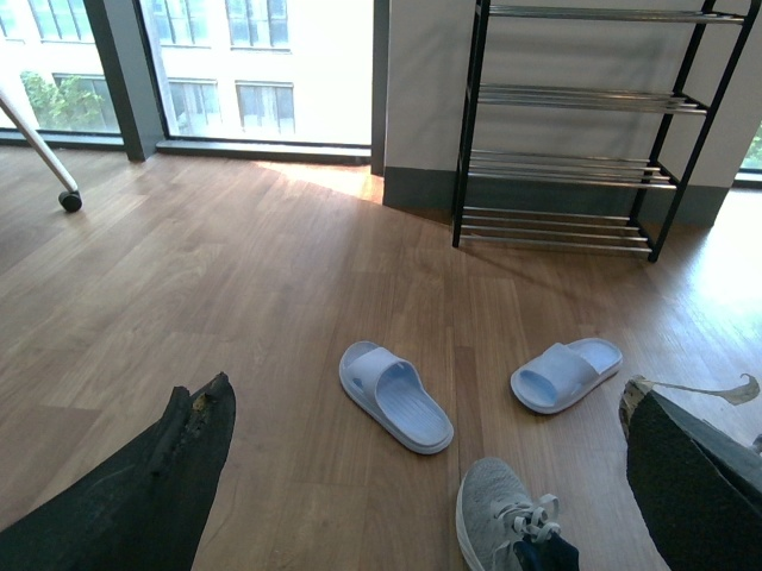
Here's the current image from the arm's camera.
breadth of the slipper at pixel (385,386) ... 9.8 cm
